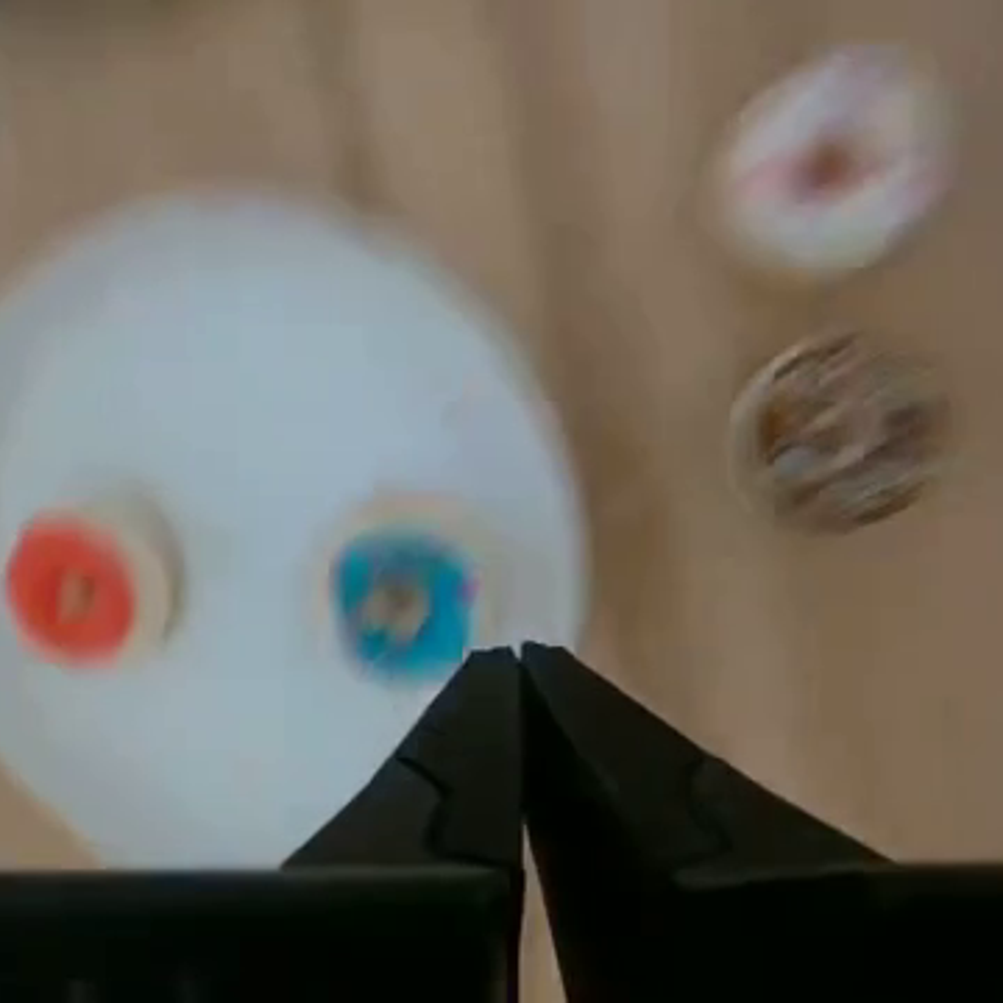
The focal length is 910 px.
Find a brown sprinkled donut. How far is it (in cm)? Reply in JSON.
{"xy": [834, 427], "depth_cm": 23.2}
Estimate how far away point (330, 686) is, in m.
0.263
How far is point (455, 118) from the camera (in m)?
0.240
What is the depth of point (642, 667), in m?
0.252
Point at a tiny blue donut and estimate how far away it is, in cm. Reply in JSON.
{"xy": [399, 605], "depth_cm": 25.3}
